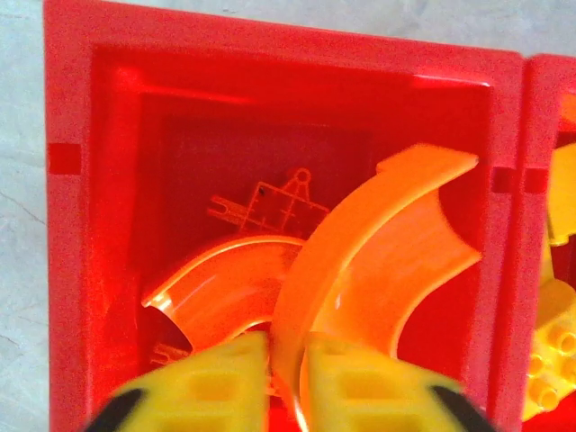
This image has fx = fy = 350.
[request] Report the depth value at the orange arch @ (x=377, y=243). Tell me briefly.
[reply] Around 9.8 cm.
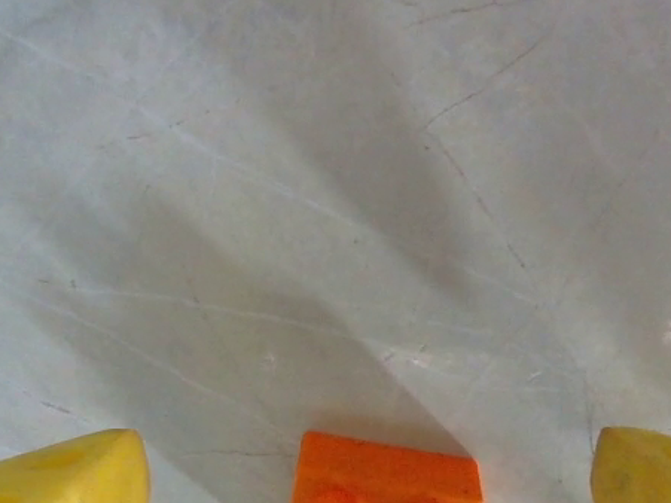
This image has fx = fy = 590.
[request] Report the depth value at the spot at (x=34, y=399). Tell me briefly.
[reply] Around 10.7 cm.
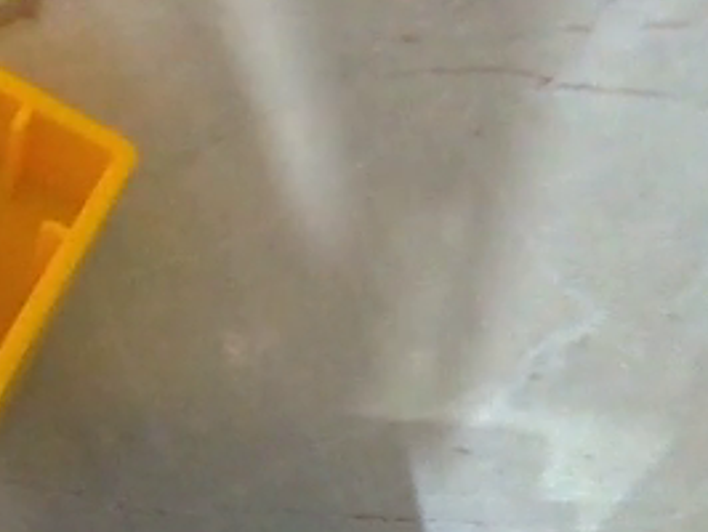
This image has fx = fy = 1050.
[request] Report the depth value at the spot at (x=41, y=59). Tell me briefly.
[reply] Around 7.5 cm.
